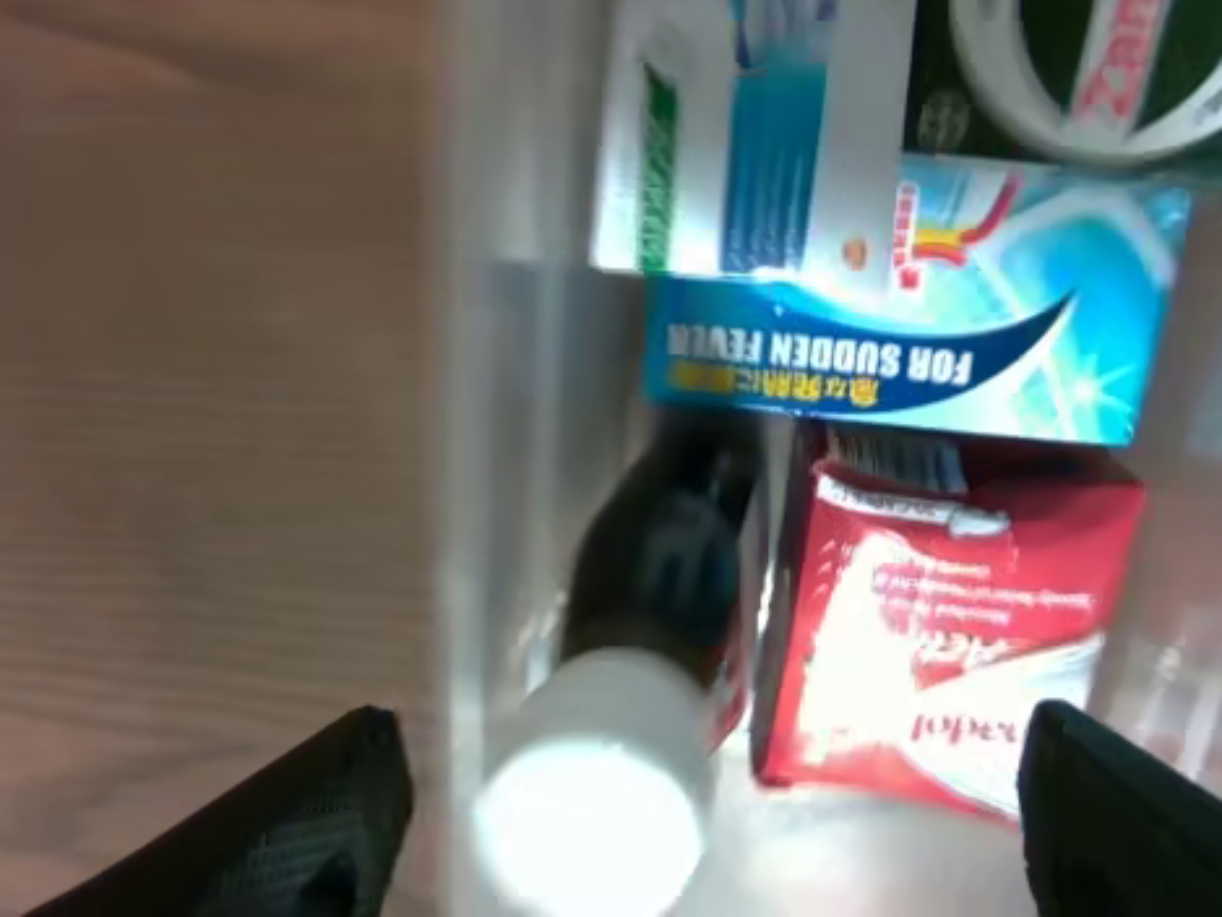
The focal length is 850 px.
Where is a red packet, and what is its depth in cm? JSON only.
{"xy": [954, 582], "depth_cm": 17.1}
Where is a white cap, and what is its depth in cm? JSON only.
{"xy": [590, 834], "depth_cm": 10.5}
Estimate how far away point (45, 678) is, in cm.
25.0
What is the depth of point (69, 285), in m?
0.213
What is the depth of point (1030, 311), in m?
0.153
